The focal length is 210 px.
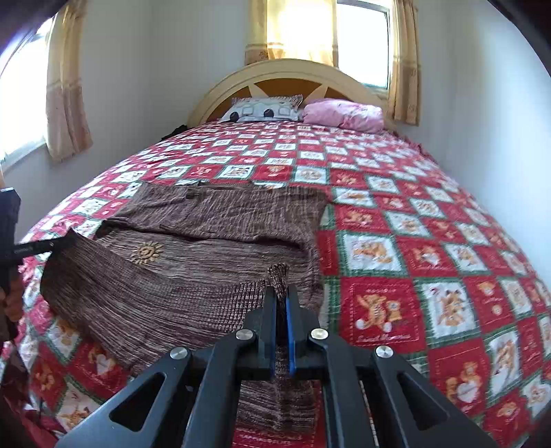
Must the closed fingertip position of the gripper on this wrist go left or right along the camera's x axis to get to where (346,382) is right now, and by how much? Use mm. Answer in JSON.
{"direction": "right", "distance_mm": 20}

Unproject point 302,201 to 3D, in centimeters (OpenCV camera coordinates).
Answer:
(4.3, -6.1, 35.5)

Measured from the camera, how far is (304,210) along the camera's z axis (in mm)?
334

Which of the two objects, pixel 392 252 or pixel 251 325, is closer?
pixel 251 325

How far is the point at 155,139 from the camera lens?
5.984 feet

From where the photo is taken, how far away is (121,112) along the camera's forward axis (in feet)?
4.131

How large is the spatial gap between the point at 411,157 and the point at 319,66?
3.825ft

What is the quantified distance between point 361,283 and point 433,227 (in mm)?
251

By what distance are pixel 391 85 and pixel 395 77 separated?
9.3 centimetres

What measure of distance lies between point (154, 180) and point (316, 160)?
1.577 ft

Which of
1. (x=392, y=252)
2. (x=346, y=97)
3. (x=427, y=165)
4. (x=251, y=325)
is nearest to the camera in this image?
(x=251, y=325)

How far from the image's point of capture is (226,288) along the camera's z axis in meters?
0.205

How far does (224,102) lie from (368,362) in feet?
6.626

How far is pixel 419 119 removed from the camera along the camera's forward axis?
1314 mm

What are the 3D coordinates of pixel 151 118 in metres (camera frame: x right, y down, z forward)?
(-1.322, -1.241, 1.659)

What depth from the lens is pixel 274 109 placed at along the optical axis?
4.333 ft

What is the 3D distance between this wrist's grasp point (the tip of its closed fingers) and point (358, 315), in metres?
0.101

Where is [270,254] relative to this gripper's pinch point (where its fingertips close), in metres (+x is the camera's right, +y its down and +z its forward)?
(-0.009, -0.017, 0.121)

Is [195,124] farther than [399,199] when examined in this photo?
Yes

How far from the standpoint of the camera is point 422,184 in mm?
499

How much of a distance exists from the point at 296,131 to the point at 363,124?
494 mm

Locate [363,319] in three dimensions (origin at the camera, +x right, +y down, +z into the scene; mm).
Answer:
(82, 78, 179)

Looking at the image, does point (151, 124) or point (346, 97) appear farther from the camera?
point (151, 124)

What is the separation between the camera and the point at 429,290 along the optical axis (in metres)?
0.197

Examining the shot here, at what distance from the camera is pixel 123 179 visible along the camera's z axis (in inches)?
21.79

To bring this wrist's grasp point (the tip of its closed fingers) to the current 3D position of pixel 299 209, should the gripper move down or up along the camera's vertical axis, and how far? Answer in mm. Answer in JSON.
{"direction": "up", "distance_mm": 82}

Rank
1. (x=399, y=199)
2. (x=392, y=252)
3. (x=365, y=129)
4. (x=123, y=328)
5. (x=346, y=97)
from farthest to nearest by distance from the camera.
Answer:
(x=346, y=97)
(x=365, y=129)
(x=399, y=199)
(x=392, y=252)
(x=123, y=328)
